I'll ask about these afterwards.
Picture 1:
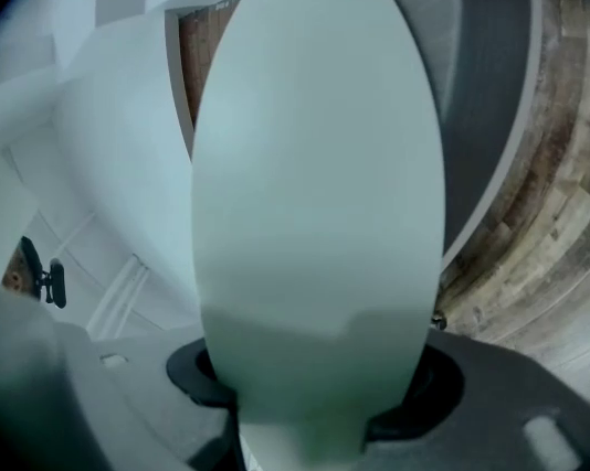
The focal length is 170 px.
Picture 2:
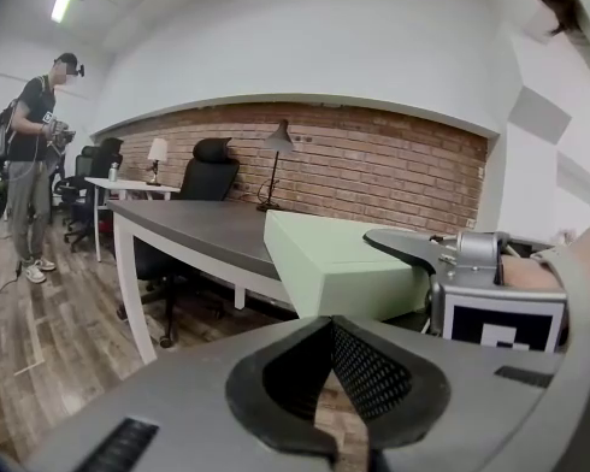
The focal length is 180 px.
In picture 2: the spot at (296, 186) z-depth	3.5 ft
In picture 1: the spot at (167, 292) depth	6.9 ft
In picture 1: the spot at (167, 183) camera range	2.8 ft
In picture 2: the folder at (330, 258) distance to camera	0.4 ft
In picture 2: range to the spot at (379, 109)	2.6 ft
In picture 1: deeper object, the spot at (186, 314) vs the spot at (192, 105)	The spot at (186, 314)
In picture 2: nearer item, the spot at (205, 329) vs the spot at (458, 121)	The spot at (458, 121)
